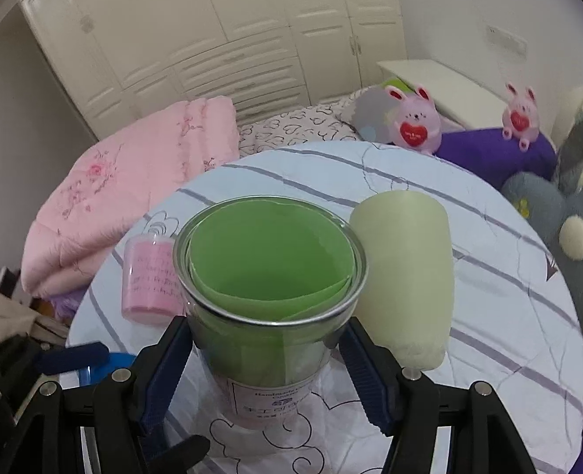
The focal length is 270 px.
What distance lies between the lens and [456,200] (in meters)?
0.239

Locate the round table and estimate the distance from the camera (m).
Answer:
(488, 303), 0.170 m

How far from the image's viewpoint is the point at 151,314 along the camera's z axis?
0.623ft

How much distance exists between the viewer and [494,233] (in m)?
0.207

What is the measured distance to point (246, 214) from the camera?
0.108 metres

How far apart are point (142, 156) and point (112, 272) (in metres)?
0.780

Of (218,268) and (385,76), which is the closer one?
(218,268)

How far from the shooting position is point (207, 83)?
5.020 ft

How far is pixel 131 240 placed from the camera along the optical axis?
0.697 feet

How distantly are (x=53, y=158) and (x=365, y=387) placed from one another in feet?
10.808

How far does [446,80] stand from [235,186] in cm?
130.7

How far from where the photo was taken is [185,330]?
0.096 meters

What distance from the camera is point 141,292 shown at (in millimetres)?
189

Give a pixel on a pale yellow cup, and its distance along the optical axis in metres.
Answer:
[405,276], 0.140 metres

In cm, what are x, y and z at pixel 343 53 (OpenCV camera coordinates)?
(37.4, -122.6, 149.4)

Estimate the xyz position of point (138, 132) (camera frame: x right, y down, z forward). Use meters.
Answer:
(-0.703, -0.503, 1.057)

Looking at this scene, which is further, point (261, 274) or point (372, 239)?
point (372, 239)

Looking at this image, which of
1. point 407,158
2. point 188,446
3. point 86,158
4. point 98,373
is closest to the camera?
point 188,446

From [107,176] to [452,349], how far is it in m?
1.118
